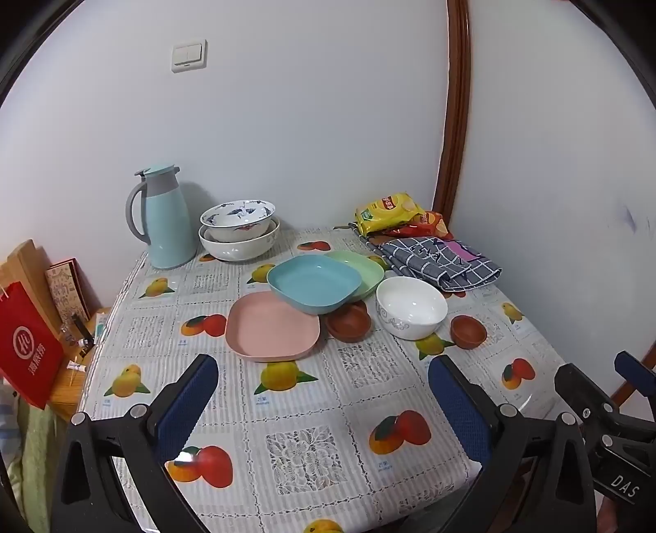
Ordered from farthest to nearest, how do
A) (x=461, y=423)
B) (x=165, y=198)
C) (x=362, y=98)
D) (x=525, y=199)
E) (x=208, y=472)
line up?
(x=362, y=98)
(x=525, y=199)
(x=165, y=198)
(x=208, y=472)
(x=461, y=423)

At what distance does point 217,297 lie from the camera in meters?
0.450

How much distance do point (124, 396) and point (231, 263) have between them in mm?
374

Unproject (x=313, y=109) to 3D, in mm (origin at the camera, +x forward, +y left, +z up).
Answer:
(548, 29, 465)

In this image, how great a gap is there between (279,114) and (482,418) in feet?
2.282

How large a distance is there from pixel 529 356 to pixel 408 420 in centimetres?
28.8

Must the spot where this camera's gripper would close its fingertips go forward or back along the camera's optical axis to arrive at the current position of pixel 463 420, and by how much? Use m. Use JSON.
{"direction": "back", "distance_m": 0.059}

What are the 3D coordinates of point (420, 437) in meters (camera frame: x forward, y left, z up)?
(0.258, -0.121, -0.190)

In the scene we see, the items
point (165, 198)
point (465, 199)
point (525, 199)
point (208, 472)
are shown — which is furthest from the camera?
point (465, 199)

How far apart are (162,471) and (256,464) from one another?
0.792 feet

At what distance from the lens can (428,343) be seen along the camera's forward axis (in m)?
0.387

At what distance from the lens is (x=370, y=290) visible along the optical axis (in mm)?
453

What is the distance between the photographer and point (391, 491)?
0.202 metres

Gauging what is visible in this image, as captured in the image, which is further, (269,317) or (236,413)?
(269,317)

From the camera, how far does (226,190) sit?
1.983 ft

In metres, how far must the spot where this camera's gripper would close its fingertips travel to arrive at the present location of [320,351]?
0.248

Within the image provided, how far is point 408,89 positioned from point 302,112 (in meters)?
0.347

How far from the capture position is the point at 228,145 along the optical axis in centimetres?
54.1

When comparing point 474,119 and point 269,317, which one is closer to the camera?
point 269,317

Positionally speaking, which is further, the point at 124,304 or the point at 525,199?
the point at 525,199

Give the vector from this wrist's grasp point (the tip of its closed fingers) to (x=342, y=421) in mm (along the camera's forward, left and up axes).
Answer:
(147, -24, -132)

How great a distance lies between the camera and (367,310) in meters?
0.448

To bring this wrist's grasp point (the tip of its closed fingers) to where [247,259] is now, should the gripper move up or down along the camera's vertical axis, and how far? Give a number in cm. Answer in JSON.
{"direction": "up", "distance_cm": 9.2}

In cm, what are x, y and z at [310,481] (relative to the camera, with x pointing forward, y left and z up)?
(21.3, 1.5, -21.3)

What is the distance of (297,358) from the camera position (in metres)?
0.355

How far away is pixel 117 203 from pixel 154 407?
734 mm

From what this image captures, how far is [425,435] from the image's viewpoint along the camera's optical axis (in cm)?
26.0
